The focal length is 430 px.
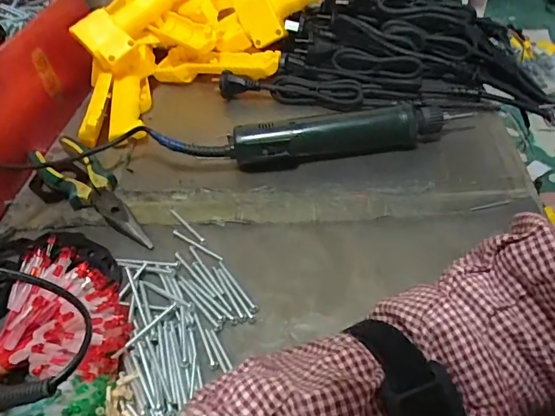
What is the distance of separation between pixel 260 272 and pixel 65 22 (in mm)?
425

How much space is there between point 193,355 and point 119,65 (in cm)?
37.5

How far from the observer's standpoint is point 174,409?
10.91 inches

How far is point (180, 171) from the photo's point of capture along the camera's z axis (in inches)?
17.87

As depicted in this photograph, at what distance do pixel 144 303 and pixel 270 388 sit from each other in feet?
0.622

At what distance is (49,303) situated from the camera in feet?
1.057

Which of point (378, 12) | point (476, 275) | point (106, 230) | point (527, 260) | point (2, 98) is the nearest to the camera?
point (527, 260)

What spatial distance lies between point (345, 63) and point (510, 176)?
0.239 meters

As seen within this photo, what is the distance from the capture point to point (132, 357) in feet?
0.996

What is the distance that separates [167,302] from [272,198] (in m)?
0.135

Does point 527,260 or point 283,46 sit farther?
point 283,46

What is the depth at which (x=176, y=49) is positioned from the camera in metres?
0.586

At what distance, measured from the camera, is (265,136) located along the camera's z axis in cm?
42.5

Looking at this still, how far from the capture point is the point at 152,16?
21.61 inches

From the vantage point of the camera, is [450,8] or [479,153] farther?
[450,8]

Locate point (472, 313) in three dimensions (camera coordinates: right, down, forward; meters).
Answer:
(0.103, 0.055, 0.222)

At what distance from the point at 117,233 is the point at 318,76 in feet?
0.992

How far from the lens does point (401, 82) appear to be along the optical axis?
1.641 ft

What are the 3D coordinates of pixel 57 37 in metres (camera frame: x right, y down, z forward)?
(-0.264, -0.206, 0.529)

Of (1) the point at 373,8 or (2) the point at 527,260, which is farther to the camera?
(1) the point at 373,8

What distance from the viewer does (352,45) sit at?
0.526 m

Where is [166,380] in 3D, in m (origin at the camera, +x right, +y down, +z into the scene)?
(-0.074, 0.115, 0.291)

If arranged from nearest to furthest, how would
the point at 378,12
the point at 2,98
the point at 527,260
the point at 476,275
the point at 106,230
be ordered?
the point at 527,260
the point at 476,275
the point at 106,230
the point at 2,98
the point at 378,12
